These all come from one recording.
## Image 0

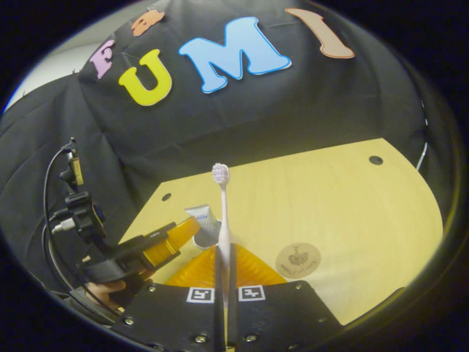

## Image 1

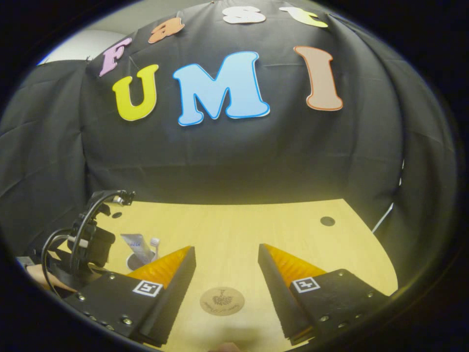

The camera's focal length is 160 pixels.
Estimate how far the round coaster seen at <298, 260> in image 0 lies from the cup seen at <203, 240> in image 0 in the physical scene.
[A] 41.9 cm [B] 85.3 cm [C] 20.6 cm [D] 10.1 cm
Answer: C
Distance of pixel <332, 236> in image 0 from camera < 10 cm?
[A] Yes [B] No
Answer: B
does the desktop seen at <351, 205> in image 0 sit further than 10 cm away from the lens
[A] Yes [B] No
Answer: A
